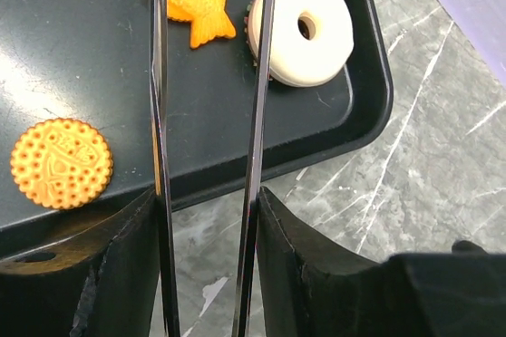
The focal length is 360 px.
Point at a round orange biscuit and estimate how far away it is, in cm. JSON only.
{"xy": [62, 160], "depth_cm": 18.0}
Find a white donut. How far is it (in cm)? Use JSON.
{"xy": [303, 61], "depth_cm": 21.0}
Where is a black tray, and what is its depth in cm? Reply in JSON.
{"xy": [37, 37], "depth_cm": 18.8}
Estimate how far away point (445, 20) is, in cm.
29.2
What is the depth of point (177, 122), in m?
0.21
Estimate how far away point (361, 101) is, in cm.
25.0
